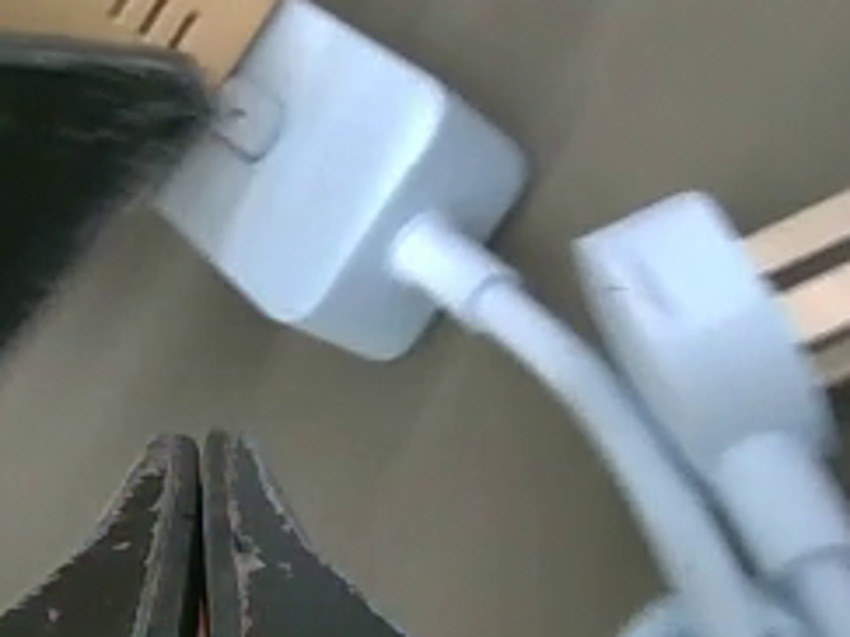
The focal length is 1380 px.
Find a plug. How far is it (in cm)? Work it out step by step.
Location: (334, 141)
Edges: (259, 310), (418, 71)
Size in the image = √((418 - 259)² + (310 - 71)²) = 287 px
Real size ≈ 4.4 cm
Depth = focal length × real size / size in the image = 1380 × 4.4 / 287 = 21.2 cm
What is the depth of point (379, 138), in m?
0.208
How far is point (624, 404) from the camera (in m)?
0.168
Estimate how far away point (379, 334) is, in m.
0.216
